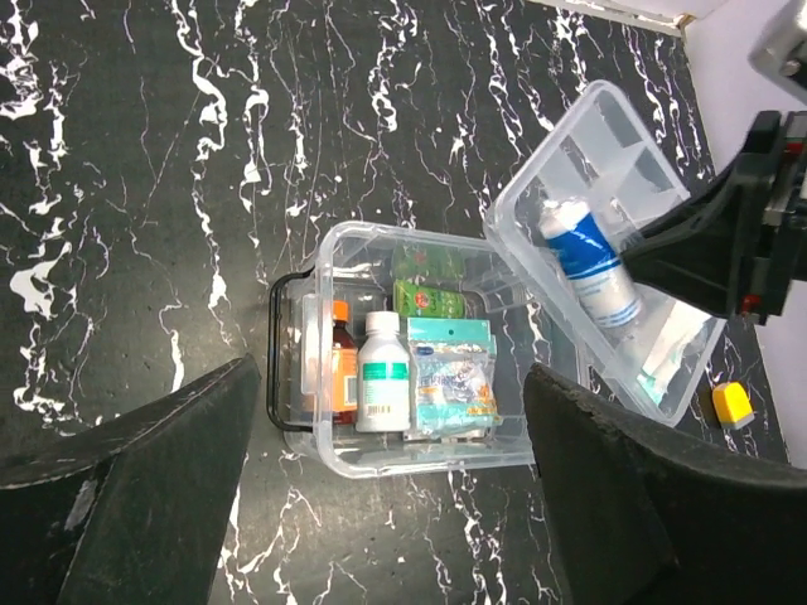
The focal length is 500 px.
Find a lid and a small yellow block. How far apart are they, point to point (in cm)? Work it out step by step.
Lid: pixel (380, 320), depth ≈ 41.7 cm
Small yellow block: pixel (729, 397), depth ≈ 61.4 cm
Difference across the image ≈ 44.5 cm
Depth difference = 61.4 − 41.7 = 19.7 cm
Distance = √(difference across the image² + depth difference²) = √(44.5² + 19.7²) = 48.7 cm
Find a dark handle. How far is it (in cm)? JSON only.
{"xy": [275, 295], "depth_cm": 35.8}
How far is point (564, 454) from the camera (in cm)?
11.2
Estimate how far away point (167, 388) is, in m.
0.373
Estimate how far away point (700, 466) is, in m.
0.067
